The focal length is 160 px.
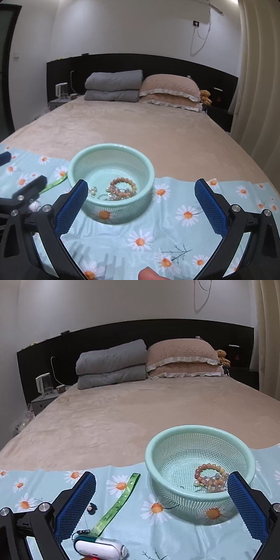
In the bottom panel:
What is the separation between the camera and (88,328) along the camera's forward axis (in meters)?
1.563

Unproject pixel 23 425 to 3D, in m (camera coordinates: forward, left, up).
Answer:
(1.690, 1.496, -0.047)

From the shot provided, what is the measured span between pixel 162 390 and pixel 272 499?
0.825 metres

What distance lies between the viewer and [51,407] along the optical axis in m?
0.973

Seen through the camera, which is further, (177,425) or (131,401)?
(131,401)

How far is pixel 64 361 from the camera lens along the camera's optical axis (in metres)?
1.658

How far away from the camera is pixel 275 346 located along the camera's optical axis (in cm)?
102.1

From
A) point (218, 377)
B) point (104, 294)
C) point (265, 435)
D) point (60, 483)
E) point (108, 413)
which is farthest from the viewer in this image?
point (104, 294)

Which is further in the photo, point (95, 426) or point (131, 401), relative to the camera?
point (131, 401)

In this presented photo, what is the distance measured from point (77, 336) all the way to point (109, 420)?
1.430 meters

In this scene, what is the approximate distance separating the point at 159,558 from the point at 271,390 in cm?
170.4

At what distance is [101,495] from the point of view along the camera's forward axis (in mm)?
302

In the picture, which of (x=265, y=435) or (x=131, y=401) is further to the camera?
(x=131, y=401)

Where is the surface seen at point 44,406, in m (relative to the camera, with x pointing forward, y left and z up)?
(1.480, 0.995, 0.141)

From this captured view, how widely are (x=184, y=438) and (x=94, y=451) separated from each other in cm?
25.6

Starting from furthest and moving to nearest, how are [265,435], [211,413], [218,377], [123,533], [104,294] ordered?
1. [104,294]
2. [218,377]
3. [211,413]
4. [265,435]
5. [123,533]

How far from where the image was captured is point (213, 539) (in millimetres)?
189

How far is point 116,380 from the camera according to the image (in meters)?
1.320

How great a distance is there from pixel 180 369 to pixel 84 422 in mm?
1005

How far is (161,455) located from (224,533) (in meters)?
0.208

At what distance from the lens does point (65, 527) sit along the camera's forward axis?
6.4 centimetres

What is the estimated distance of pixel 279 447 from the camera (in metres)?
0.338

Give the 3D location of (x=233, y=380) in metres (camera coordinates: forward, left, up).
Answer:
(1.161, -0.758, 0.339)
